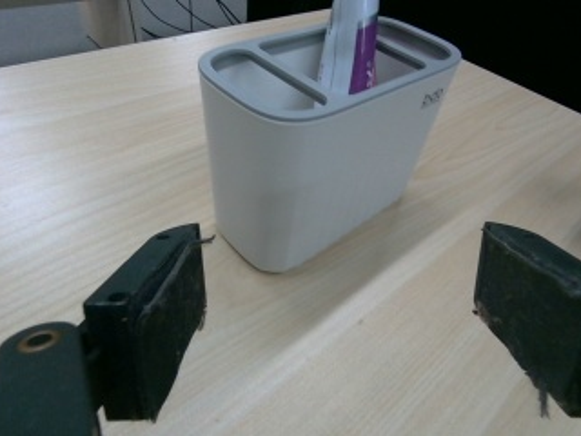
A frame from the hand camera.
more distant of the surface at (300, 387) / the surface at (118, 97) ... surface at (118, 97)
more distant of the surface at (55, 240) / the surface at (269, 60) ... surface at (55, 240)
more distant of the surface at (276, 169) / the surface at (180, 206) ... surface at (180, 206)
